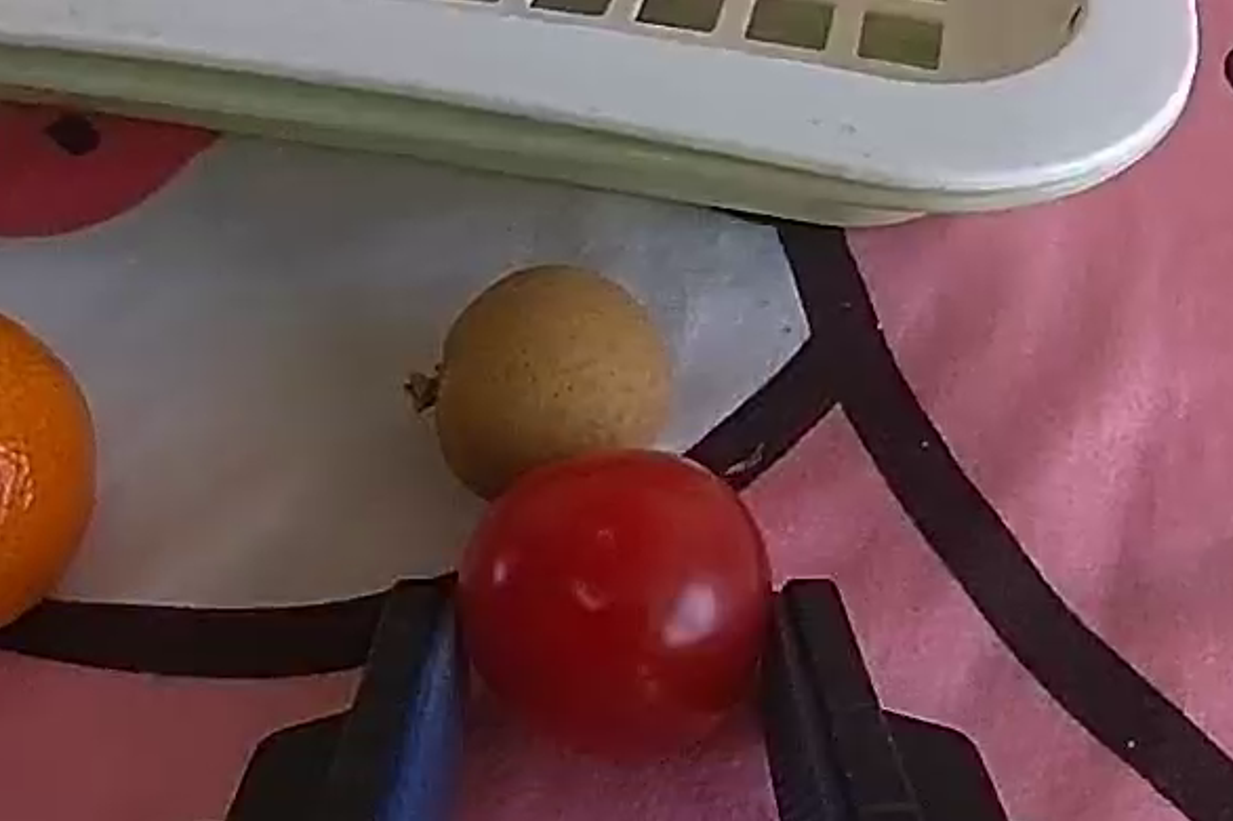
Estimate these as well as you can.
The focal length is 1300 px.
[request] Down or up in the picture: which way must the white slotted tray located at (931, 5) go to end up at the brown fruit located at (558, 367)?
[reply] Down.
[request] To get the brown fruit located at (558, 367) over to the white slotted tray located at (931, 5), would it have to go right or left in the image?
[reply] Right.
[request] To get to the red tomato located at (615, 586), must the white slotted tray located at (931, 5) move right or left in the picture?
[reply] Left.
[request] For moving the brown fruit located at (558, 367) to the red tomato located at (615, 586), state the direction in the image: up or down.
[reply] Down.
[request] Is the width of the red tomato located at (615, 586) over 0.01m? Answer yes or no.
[reply] Yes.
